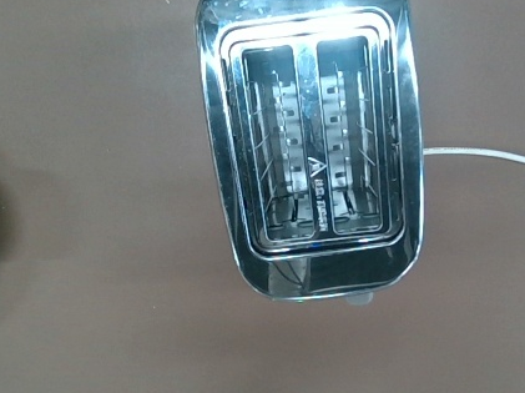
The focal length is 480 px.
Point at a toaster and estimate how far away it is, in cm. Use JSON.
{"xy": [308, 124], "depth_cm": 34.9}
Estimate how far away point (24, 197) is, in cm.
54.2
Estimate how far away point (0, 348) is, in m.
0.595
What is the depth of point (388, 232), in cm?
37.3
